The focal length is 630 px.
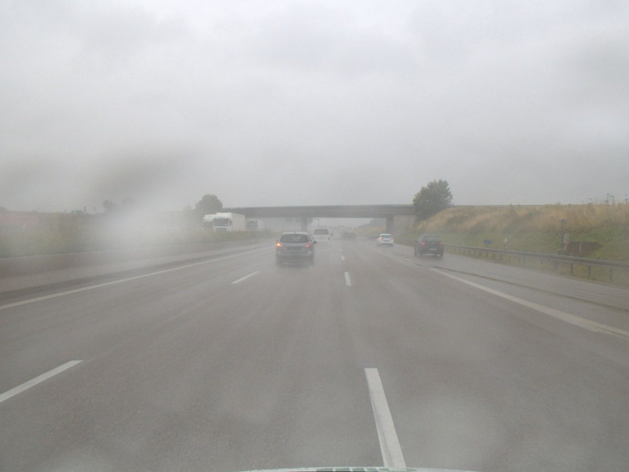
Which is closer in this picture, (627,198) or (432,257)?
(627,198)

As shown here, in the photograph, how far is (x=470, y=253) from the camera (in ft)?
167

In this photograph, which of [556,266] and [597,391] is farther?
[556,266]

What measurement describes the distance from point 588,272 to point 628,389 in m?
23.0

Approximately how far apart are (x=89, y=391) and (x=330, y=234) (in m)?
55.6

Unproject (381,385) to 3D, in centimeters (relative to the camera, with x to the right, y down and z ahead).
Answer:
(68, 144, 641)

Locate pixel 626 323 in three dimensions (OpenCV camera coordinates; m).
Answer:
(5.59, 1.49, 11.24)

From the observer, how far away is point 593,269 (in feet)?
89.1

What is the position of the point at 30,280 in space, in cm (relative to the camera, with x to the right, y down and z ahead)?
(-728, 109, 1654)

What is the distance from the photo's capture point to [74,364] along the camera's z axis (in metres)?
7.30

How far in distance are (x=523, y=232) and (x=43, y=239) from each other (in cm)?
3956

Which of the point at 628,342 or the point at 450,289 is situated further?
the point at 450,289

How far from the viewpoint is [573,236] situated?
39.1 metres

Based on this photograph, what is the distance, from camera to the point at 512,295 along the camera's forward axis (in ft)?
52.0

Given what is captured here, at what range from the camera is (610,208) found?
39200mm

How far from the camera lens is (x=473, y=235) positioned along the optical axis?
65.9m

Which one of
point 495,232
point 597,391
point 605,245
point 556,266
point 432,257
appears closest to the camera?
point 597,391

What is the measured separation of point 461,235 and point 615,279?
47.2m

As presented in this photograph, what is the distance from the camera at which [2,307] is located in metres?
13.0

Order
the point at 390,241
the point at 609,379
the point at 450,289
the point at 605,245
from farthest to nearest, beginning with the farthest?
the point at 390,241
the point at 605,245
the point at 450,289
the point at 609,379

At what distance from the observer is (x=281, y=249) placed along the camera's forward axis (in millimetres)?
26992

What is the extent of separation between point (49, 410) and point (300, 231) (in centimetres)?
2180

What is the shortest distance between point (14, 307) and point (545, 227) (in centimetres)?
4019
